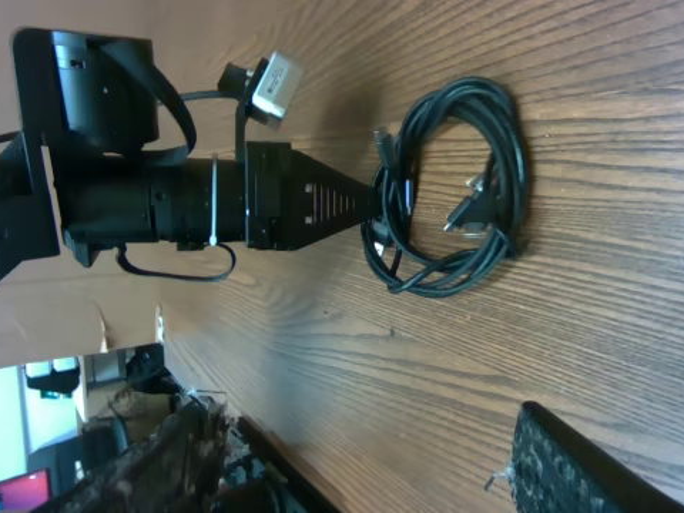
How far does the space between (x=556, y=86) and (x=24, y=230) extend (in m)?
0.291

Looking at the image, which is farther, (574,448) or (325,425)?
(325,425)

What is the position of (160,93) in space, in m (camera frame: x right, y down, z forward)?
(-0.104, -0.094, 0.274)

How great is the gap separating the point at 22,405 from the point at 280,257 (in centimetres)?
396.5

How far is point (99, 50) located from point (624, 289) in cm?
29.3

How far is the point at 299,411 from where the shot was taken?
511mm

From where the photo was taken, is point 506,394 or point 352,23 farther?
point 352,23

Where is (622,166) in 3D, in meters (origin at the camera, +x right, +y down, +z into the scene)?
(0.137, -0.044, 0.215)

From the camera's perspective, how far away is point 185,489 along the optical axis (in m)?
0.077

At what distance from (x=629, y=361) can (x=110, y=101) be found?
29.9 cm

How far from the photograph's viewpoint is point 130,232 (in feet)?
0.947

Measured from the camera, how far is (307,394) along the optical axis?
0.493 metres

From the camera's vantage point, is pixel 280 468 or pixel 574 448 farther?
pixel 280 468

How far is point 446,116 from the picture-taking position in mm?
295

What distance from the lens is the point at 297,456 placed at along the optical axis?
0.526 metres

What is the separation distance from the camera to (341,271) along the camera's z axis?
0.424m

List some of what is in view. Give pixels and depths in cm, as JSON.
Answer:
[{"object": "coil", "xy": [451, 185], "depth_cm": 30.8}]

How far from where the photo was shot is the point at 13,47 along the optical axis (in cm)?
23.6
